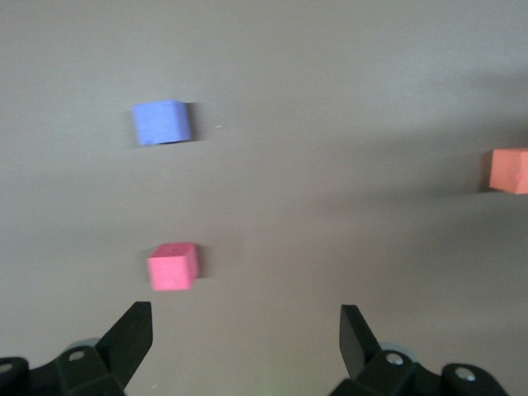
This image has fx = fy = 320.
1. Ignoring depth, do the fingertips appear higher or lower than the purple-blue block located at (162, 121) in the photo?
The fingertips are lower in the photo.
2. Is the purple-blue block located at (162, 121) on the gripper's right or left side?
left
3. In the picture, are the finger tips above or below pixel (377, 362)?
The finger tips appear above pixel (377, 362) in the picture.
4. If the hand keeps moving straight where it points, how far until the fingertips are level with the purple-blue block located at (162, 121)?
311 mm in the pointing direction.
